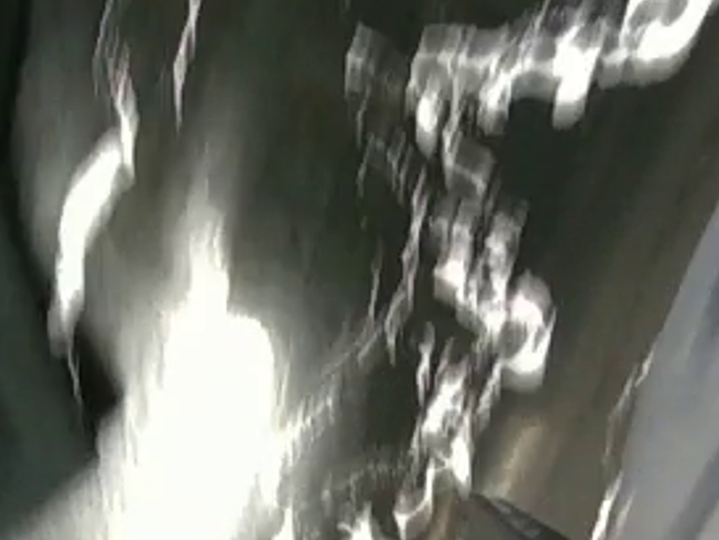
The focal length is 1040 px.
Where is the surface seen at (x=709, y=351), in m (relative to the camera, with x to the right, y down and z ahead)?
(0.073, 0.018, 0.229)

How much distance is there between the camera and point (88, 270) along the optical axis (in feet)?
0.736

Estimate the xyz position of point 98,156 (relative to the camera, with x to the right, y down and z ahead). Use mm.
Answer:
(-56, -24, 219)

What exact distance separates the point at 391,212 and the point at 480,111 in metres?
0.027

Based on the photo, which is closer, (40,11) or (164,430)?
(40,11)

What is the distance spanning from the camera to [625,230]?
0.224m

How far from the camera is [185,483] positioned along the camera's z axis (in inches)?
9.30

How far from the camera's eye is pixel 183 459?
23.5 cm

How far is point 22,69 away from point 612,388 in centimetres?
14.3

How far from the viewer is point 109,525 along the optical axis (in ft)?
0.784

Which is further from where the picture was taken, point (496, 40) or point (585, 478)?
point (585, 478)

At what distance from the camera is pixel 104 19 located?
21.3 centimetres

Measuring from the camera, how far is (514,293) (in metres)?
0.227

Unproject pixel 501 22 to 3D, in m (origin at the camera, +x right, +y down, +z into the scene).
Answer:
(0.027, -0.048, 0.214)

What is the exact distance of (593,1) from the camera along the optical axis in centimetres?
21.3

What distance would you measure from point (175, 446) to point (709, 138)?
0.130m

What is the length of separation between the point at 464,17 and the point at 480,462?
9.5 centimetres

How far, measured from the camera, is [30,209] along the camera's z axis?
22.1cm

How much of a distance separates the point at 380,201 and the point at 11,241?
0.253 feet
